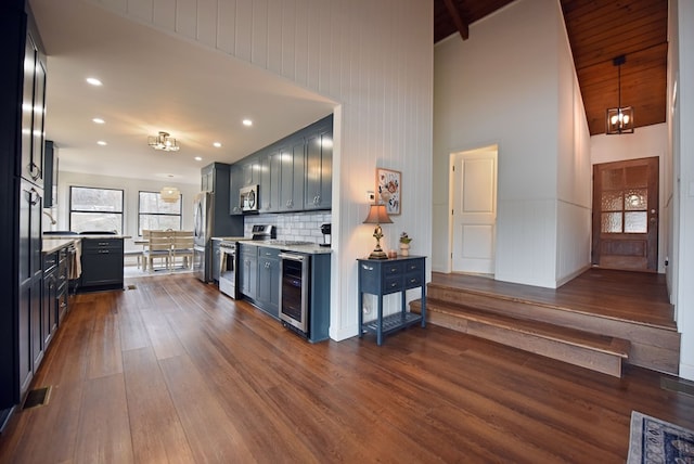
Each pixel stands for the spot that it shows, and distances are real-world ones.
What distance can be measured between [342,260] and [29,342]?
243cm

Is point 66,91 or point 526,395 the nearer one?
point 526,395

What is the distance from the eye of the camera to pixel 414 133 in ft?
13.0

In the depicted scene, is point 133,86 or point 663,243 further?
point 663,243

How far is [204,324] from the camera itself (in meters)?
3.47

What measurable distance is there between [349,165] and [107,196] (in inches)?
349

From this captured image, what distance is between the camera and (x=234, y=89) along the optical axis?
2.91 m

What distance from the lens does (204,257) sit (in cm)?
590

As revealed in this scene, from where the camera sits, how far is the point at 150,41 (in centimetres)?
217

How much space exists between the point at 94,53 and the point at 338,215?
7.79ft

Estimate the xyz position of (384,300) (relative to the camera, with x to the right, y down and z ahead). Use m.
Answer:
(0.45, 0.83, 3.59)

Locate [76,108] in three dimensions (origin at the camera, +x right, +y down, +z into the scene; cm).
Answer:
(-314, -143, 347)

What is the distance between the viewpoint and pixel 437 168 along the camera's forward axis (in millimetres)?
5355

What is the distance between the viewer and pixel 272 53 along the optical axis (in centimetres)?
262

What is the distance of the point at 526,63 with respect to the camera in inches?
169

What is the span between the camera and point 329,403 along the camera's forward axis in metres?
1.97

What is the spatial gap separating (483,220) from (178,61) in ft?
15.3

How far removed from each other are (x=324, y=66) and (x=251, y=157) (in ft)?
9.59

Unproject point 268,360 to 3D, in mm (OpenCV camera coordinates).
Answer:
(-684, 1117, 2602)

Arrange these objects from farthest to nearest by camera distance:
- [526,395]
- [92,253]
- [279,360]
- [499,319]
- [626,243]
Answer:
[626,243] > [92,253] > [499,319] > [279,360] > [526,395]

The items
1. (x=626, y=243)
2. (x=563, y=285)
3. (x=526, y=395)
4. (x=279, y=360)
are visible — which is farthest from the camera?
(x=626, y=243)

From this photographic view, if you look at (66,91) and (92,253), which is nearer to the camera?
(66,91)

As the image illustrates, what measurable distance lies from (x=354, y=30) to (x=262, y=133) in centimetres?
180
